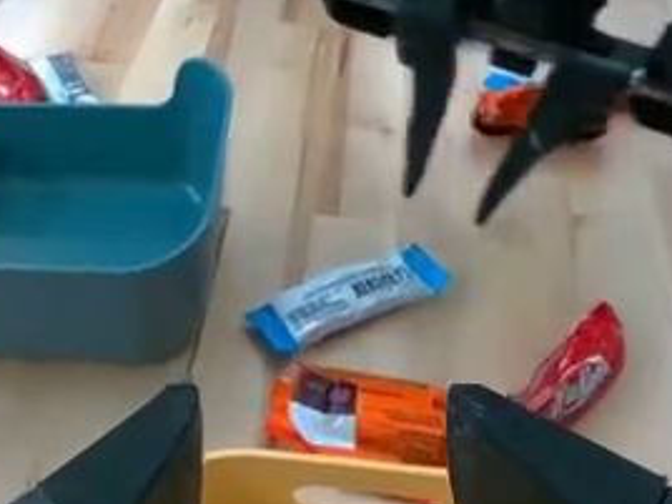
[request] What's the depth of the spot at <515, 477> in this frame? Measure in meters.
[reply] 0.085 meters.
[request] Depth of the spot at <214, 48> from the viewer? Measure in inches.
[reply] 21.1 inches.
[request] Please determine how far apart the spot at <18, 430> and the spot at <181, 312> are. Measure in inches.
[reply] 3.5 inches.
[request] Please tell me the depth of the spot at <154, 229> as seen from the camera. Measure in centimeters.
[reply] 41.4 centimeters.
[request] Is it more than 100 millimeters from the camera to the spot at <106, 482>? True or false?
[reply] False.
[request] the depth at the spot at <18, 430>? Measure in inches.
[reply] 13.2 inches.
